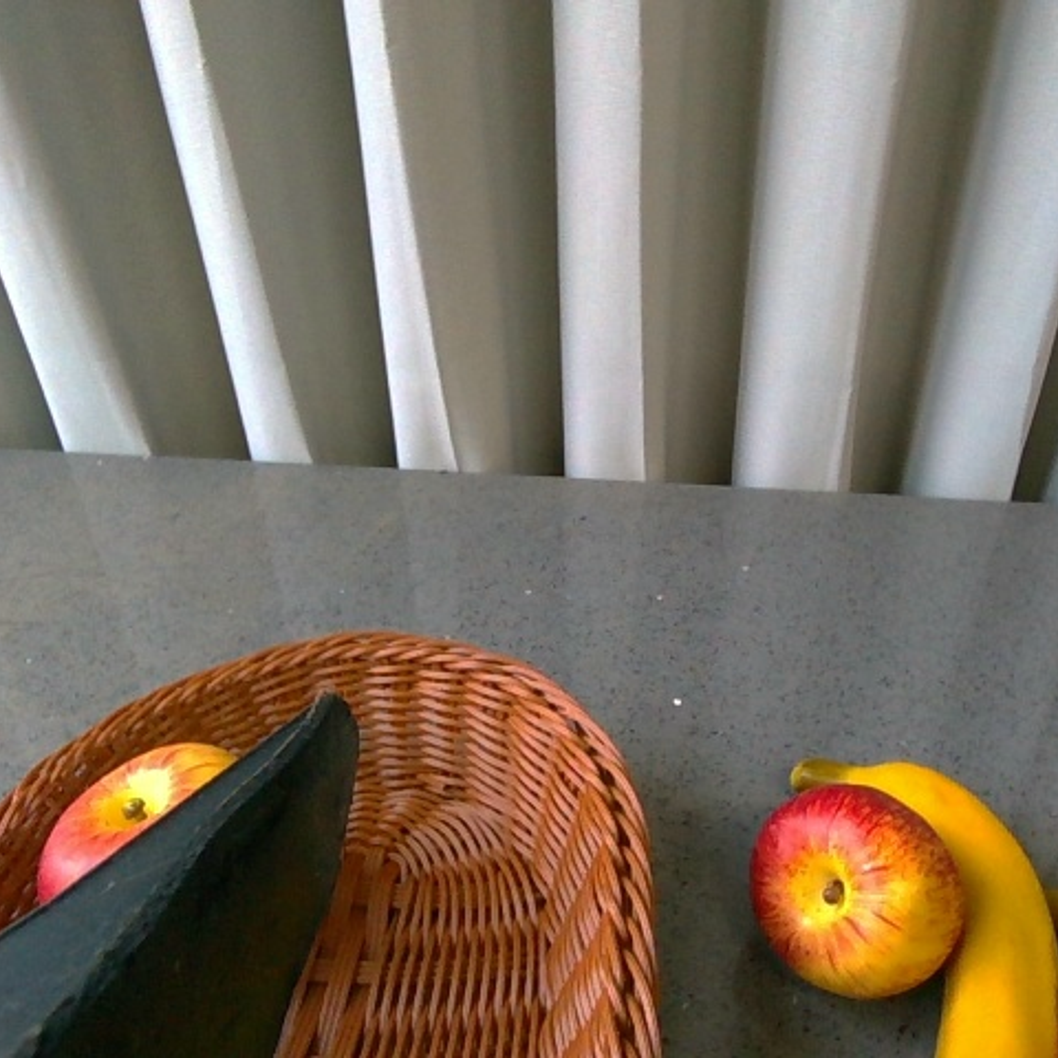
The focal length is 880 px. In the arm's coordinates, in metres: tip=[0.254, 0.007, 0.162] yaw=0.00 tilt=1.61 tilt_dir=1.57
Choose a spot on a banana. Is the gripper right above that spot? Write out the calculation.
Banana: at (1006, 1001)
Going straight down, the gripper lands: below the image
Gap right in the image ~ 0.127 m
Gap up in the image ~ 0.108 m
Image right, in the arm's axes = (cos(yaw), sin(yaw)) = (cos(0.00), sin(0.00)) = (1.000, 0.000)
Image up, in the arm's axes = (-sin(yaw), cos(yaw)) = (0.000, 1.000)
Move = gap right * image right + gap up * image up = 0.127 * (1.000, 0.000) + 0.108 * (0.000, 1.000) = (0.127, 0.108) m
Target = tip + move = (0.254, 0.007) + (0.127, 0.108) = (0.381, 0.115) m
Length of the move = sqrt(0.127**2 + 0.108**2) = 0.167 m
Lined up (within 0.02 m)? 0.167 >= 0.02, so no
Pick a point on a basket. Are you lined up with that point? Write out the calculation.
Basket: at (486, 926)
Going straight down, the gripper lands: below the image
Gap right in the image ~ -0.055 m
Gap up in the image ~ 0.148 m
Image right, in the arm's axes = (cos(yaw), sin(yaw)) = (cos(0.00), sin(0.00)) = (1.000, 0.000)
Image up, in the arm's axes = (-sin(yaw), cos(yaw)) = (0.000, 1.000)
Move = gap right * image right + gap up * image up = -0.055 * (1.000, 0.000) + 0.148 * (0.000, 1.000) = (-0.055, 0.148) m
Target = tip + move = (0.254, 0.007) + (-0.055, 0.148) = (0.199, 0.155) m
Length of the move = sqrt((-0.055)**2 + 0.148**2) = 0.158 m
Lined up (within 0.02 m)? 0.158 >= 0.02, so no
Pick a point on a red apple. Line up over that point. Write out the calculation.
Red apple: at (858, 893)
Going straight down, the gripper lands: below the image
Gap right in the image ~ 0.077 m
Gap up in the image ~ 0.129 m
Image right, in the arm's axes = (cos(yaw), sin(yaw)) = (cos(0.00), sin(0.00)) = (1.000, 0.000)
Image up, in the arm's axes = (-sin(yaw), cos(yaw)) = (0.000, 1.000)
Move = gap right * image right + gap up * image up = 0.077 * (1.000, 0.000) + 0.129 * (0.000, 1.000) = (0.077, 0.129) m
Target = tip + move = (0.254, 0.007) + (0.077, 0.129) = (0.331, 0.136) m
Length of the move = sqrt(0.077**2 + 0.129**2) = 0.150 m
Lined up already (within 0.02 m)? 0.150 >= 0.02, so no
